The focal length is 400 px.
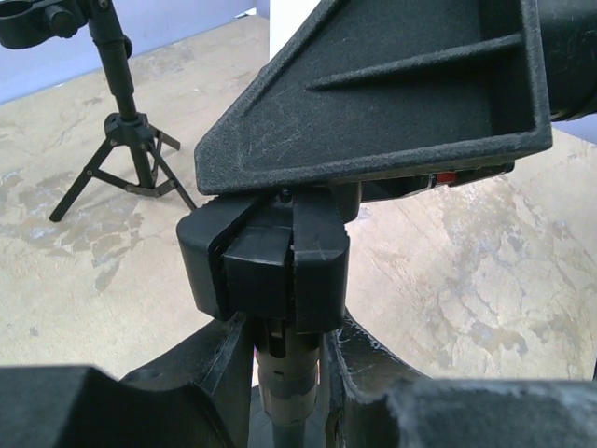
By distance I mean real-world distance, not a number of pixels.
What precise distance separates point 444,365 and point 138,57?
61.6cm

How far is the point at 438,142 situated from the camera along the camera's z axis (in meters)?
0.10

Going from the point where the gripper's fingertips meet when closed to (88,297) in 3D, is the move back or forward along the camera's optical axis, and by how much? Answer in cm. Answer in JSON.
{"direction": "forward", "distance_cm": 18.7}

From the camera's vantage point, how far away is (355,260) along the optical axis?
14.96 inches

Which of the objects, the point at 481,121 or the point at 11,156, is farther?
the point at 11,156

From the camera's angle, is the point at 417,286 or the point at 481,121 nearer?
the point at 481,121

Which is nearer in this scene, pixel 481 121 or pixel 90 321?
pixel 481 121

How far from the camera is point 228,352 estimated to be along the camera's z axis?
8.5 centimetres

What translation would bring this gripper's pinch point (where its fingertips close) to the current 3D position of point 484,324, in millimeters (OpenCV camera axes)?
(164, 60, 192)

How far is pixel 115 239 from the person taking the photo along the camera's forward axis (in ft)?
1.25

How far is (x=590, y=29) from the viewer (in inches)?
4.90

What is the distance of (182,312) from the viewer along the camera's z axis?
0.33 metres

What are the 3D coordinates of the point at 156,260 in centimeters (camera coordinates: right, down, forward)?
(-12.8, 3.3, 36.5)

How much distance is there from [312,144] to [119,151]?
16.98 inches

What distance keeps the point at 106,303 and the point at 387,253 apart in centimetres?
25.3

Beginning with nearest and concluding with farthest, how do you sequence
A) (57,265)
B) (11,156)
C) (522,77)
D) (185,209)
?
(522,77), (57,265), (185,209), (11,156)

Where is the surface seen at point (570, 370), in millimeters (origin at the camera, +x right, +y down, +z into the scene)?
(221, 119, 314)

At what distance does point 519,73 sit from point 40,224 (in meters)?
0.42

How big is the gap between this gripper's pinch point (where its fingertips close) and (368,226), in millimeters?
276

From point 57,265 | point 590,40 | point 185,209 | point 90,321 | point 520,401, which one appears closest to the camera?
point 520,401

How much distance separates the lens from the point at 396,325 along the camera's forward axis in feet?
1.09

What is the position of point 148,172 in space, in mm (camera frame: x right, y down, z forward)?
(-144, -50, 392)

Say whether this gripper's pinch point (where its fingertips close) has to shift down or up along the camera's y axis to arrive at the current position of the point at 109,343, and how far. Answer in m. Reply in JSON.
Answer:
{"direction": "down", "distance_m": 0.064}

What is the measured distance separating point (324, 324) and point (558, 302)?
362 millimetres

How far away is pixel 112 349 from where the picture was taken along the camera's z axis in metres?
0.30

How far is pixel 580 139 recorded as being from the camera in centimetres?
55.8

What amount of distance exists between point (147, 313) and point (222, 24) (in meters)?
0.65
